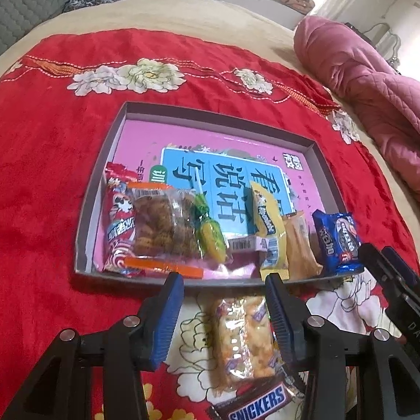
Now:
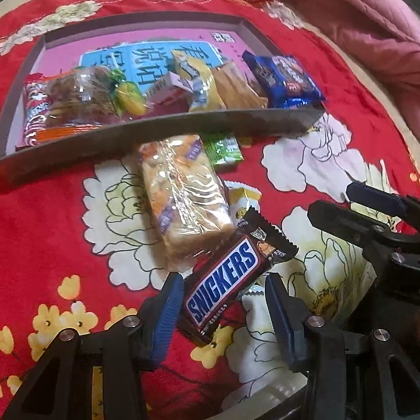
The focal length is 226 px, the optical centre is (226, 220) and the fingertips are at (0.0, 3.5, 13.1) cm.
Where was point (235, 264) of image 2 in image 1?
[270, 399]
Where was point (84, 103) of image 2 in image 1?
[175, 242]
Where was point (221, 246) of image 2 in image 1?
[264, 385]
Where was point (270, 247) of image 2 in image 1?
[295, 390]
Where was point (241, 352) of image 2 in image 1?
out of view
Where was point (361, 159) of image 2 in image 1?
[378, 305]
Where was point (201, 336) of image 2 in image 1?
out of view
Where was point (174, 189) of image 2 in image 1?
[241, 343]
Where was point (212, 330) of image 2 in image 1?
out of view
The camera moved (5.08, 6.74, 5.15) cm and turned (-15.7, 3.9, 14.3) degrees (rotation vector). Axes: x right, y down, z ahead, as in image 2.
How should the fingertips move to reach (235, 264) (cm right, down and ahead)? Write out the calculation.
In image 1: (270, 399)
Lens distortion: too large to triangulate
Depth ≈ 12.5 cm
Right of the camera = (x − centre x) × depth ÷ focal length = (235 − 226) × 12.5 ÷ 226 = 0.5 cm
Down from the camera = (y − centre y) × depth ÷ focal length = (264 − 220) × 12.5 ÷ 226 = 2.4 cm
Offset = (right, down, depth) − fingertips = (0.5, 2.4, 12.5) − (0.0, 3.5, 13.1) = (0.5, -1.1, -0.6) cm
Between the fingers? maybe
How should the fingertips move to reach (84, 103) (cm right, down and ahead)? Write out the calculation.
In image 1: (175, 242)
Lens distortion: too large to triangulate
Depth ≈ 12.7 cm
Right of the camera ≈ -10.6 cm
Down from the camera ≈ -8.7 cm
Offset = (right, down, depth) − fingertips = (-10.6, -8.7, 12.7) − (0.0, 3.5, 13.1) = (-10.6, -12.2, -0.4) cm
Between the fingers? no
